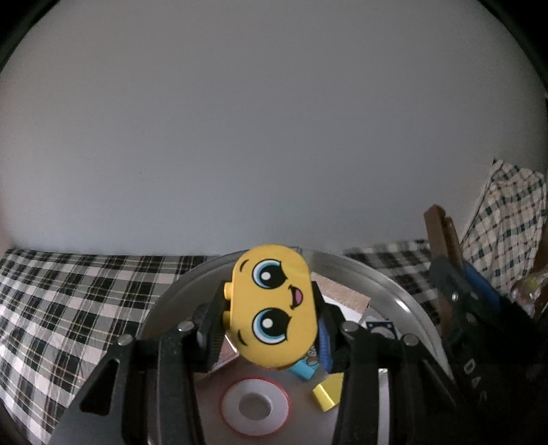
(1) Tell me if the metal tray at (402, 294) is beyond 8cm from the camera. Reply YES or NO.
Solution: YES
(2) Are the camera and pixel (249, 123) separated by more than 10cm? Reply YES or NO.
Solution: YES
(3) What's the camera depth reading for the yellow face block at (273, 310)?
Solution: about 8.7cm
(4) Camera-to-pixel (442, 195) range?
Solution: about 35.3cm
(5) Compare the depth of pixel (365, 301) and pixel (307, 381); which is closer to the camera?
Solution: pixel (307, 381)
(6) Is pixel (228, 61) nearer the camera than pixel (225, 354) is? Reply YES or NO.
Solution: NO
